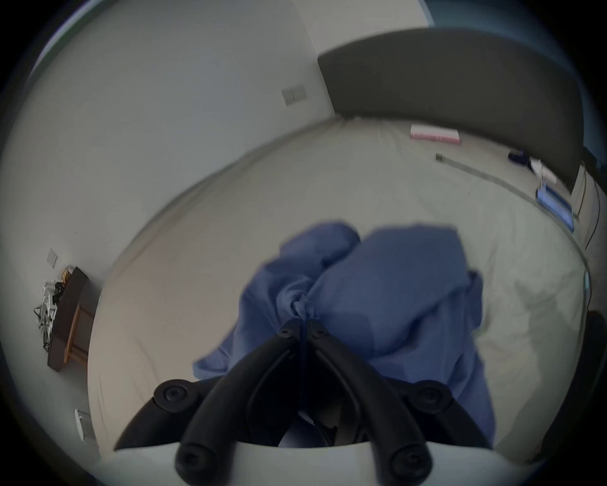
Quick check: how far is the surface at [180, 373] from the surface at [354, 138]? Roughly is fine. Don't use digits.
Thirty-five inches.
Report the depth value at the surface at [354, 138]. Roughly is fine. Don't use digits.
Twenty-five inches.
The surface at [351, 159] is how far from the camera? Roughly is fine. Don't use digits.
Twenty inches.
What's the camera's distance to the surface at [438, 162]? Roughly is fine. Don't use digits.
Fifteen inches.
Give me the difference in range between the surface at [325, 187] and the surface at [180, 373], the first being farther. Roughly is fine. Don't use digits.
Nine inches.
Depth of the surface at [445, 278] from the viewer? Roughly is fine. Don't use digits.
Five inches.
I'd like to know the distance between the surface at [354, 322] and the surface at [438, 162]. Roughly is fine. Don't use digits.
Twenty inches.
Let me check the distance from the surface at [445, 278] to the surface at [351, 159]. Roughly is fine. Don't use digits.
Nineteen inches.
